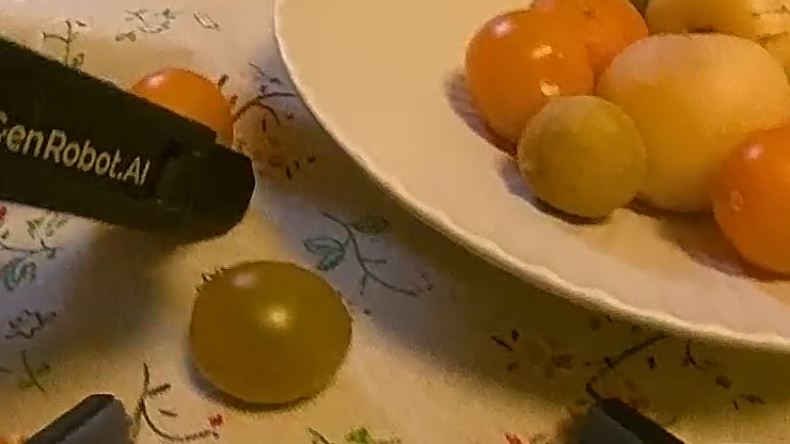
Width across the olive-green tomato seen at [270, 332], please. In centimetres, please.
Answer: 3.3cm
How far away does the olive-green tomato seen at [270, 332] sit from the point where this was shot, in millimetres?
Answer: The camera is 149mm from the olive-green tomato seen at [270, 332].
